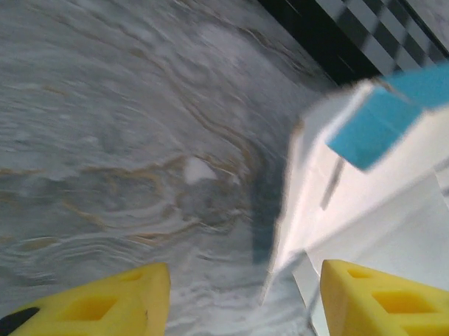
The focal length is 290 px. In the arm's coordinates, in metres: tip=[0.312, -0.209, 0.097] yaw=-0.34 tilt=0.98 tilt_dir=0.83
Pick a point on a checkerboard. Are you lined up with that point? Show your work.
Checkerboard: pixel (379, 22)
Where the gripper would land, going straight down: (168, 285)
Gap right in the picture: about 0.192 m
Gap up in the picture: about 0.269 m
Picture right, in the arm's axes = (cos(yaw), sin(yaw)) = (cos(-0.34), sin(-0.34)) = (0.943, -0.333)
Picture up, in the arm's axes = (-sin(yaw), cos(yaw)) = (0.333, 0.943)
Move = gap right * picture right + gap up * picture up = 0.192 * (0.943, -0.333) + 0.269 * (0.333, 0.943) = (0.271, 0.190) m
Target = tip + move = (0.312, -0.209) + (0.271, 0.190) = (0.583, -0.019) m
Length of the move = sqrt(0.271^2 + 0.190^2) = 0.331 m
Lined up (within 0.02 m)? 0.331 >= 0.02, so no
